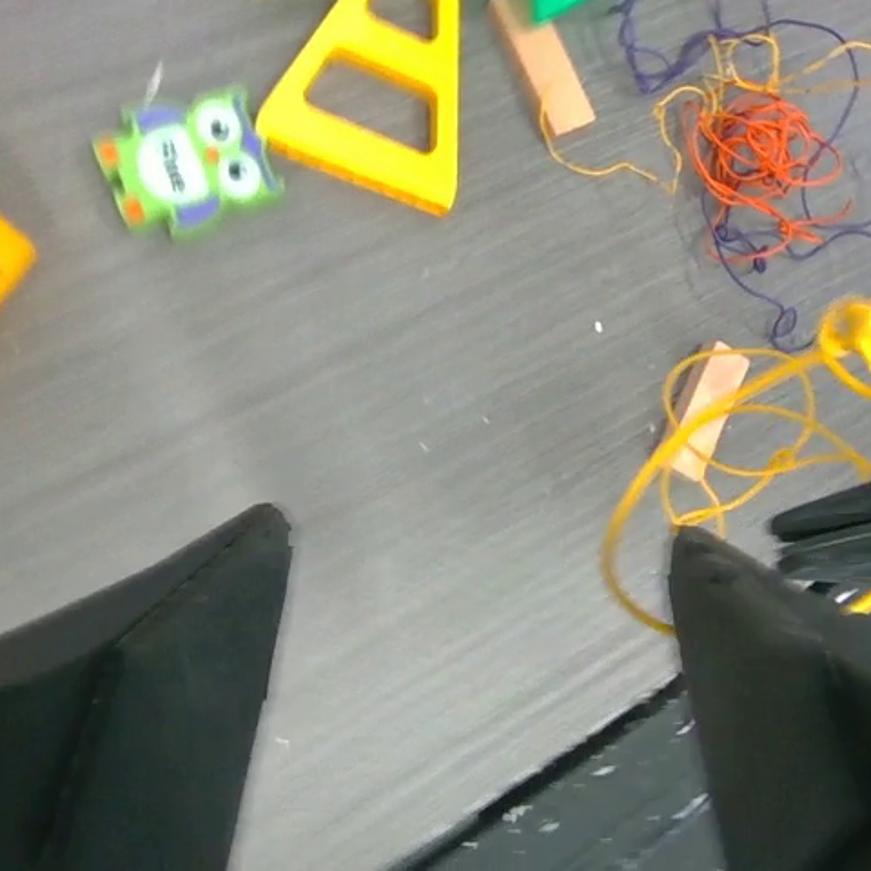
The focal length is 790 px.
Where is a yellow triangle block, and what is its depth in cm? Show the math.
Position in the image: (360, 40)
Opposite edges: (264, 104), (458, 108)
Span in the image = √((458 - 264)² + (108 - 104)²) = 194 px
Physical span ≈ 9.0 cm
Distance = focal length · physical span / span in the image = 790 · 9.0 / 194 = 36.6 cm
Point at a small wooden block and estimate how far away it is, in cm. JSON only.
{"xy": [552, 82], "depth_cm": 39.7}
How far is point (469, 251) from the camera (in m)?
0.394
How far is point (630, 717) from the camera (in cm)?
42.1
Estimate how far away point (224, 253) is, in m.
0.356
